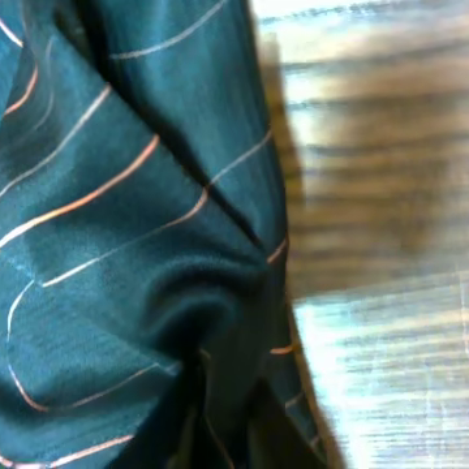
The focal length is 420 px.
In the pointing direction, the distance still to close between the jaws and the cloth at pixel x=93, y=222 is 18 mm.
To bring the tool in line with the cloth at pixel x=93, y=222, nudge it left.
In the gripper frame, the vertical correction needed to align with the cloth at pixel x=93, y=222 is 33 mm up.
